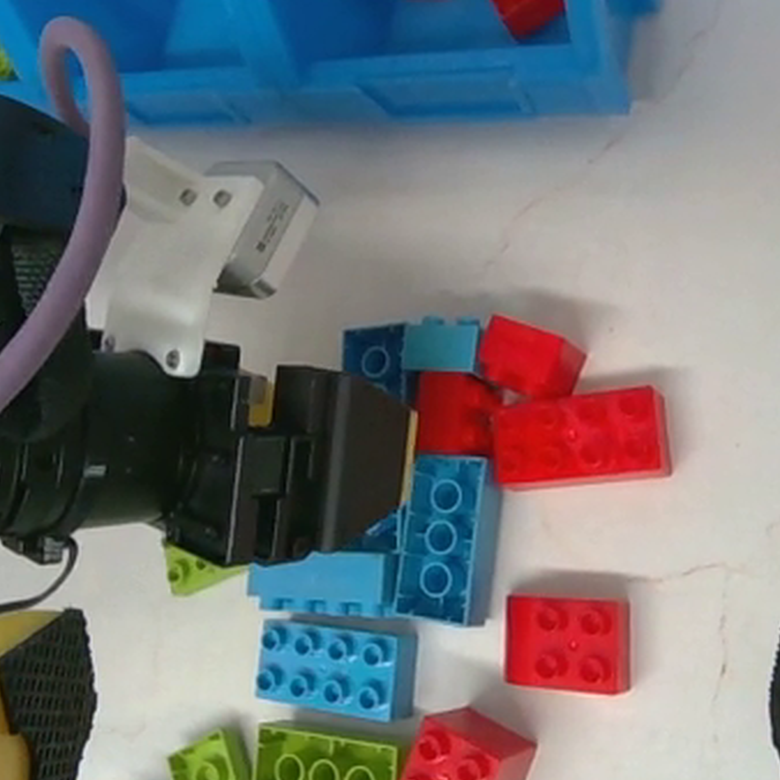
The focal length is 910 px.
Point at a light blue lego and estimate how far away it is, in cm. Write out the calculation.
Location: (340, 670)
Opposite edges: (332, 710), (342, 628)
Size in pixels = √((342 − 332)² + (710 − 628)²) = 83 px
True size ≈ 3.1 cm
Depth = focal length × true size ÷ size in pixels = 910 × 3.1 ÷ 83 = 34.0 cm
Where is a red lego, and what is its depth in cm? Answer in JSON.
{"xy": [467, 762], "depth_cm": 30.3}
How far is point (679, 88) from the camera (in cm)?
38.0
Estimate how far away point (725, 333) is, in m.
0.34
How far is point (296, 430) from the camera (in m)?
0.29
